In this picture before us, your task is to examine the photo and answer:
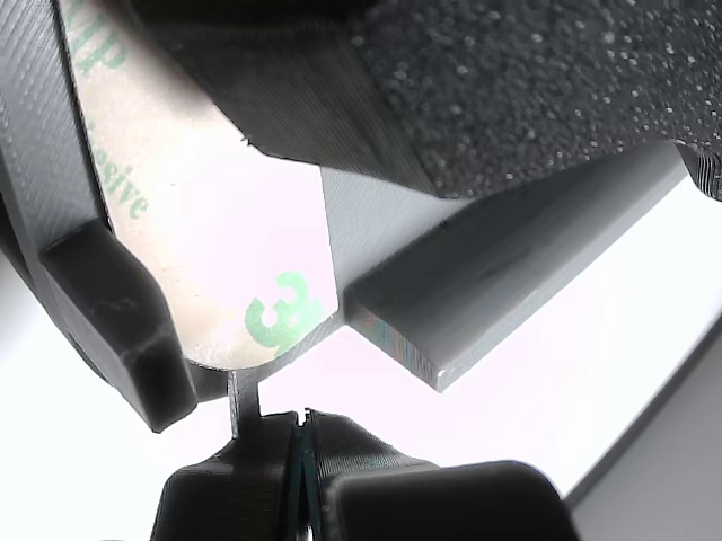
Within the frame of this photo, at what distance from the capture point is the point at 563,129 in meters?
0.07

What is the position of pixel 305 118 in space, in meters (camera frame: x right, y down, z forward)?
(-0.006, -0.015, 0.067)

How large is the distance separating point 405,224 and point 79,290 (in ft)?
0.22

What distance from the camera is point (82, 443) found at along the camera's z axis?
0.17 metres

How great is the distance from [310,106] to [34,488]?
0.14 m

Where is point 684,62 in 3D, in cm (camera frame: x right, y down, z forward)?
(2.7, -2.0, 6.0)

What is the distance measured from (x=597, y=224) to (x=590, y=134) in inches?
2.98

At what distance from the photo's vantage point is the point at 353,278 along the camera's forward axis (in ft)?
0.41

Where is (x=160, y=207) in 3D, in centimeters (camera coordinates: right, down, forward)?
(-2.5, -0.9, 8.8)

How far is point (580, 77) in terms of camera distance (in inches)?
2.37

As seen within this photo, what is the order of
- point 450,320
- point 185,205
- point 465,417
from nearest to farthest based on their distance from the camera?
point 185,205 → point 450,320 → point 465,417

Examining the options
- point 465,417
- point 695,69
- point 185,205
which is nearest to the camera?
point 695,69

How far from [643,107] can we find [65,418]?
0.14m

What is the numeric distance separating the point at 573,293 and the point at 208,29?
0.31 meters

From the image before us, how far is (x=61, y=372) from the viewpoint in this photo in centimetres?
15.0

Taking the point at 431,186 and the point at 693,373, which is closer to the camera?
the point at 431,186

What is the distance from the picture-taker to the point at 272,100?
65 mm

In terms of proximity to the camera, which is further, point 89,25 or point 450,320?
point 450,320

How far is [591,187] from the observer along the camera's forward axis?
0.483 ft

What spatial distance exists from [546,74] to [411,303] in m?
0.07

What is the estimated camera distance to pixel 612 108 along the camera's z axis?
6.5 centimetres

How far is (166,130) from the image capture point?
0.271 ft

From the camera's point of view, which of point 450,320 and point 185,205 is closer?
point 185,205
